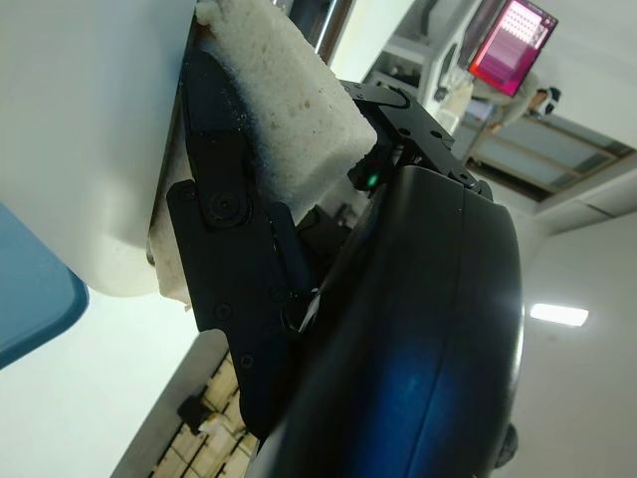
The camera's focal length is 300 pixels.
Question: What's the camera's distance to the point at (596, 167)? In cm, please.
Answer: About 341.0 cm

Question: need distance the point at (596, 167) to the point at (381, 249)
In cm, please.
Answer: About 480.4 cm

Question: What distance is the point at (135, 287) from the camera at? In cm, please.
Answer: About 12.7 cm

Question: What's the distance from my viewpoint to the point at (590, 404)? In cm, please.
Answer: About 226.5 cm

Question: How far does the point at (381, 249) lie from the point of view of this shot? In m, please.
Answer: About 0.061 m

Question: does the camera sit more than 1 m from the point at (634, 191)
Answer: Yes

